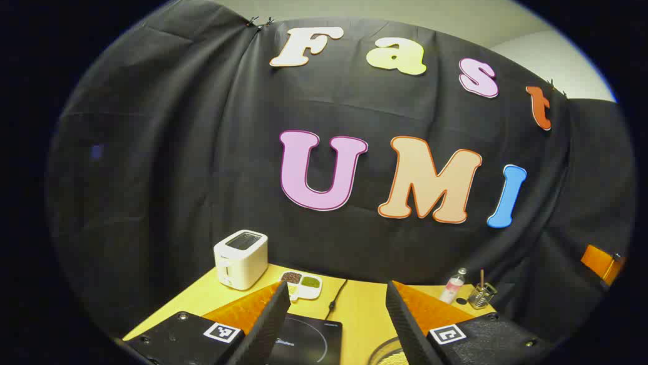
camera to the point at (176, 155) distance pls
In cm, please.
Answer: 60.0 centimeters from the camera.
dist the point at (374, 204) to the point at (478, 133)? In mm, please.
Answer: I'd say 517 millimeters.
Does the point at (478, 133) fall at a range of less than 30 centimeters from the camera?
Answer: no
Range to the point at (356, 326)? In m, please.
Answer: 0.440 meters, roughly.
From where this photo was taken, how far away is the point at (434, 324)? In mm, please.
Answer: 64 millimeters.
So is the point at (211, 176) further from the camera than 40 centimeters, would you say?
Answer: yes
